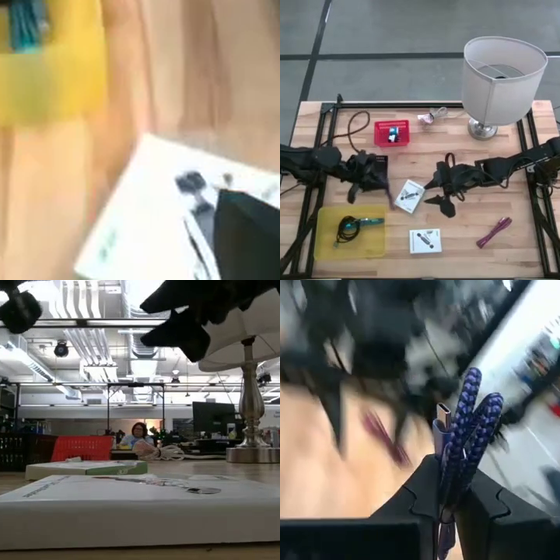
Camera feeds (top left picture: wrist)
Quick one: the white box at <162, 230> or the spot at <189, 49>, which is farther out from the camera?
the spot at <189, 49>

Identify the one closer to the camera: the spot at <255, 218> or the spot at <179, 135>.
the spot at <255, 218>

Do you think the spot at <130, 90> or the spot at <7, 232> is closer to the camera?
the spot at <7, 232>

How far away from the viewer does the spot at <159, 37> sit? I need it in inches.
14.1 inches

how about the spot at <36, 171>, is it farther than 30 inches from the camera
no

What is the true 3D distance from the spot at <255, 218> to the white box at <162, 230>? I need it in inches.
6.8 inches

